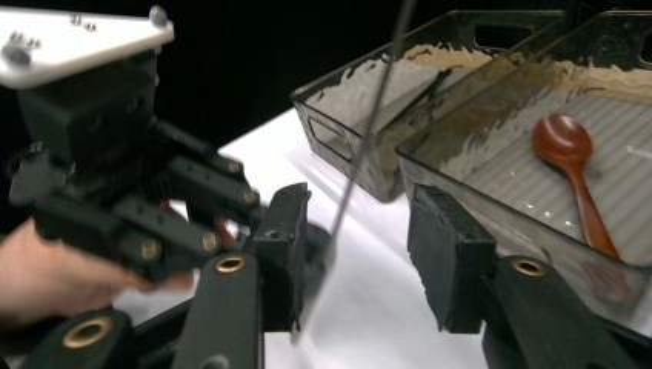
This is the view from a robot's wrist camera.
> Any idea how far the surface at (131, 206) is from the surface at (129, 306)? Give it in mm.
225 millimetres
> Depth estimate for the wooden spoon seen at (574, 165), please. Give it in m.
0.258 metres
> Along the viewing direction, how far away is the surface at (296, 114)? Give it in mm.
530 millimetres
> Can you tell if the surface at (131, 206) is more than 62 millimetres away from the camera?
Yes
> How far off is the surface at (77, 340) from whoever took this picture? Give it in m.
0.053 metres
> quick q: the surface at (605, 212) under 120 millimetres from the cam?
No
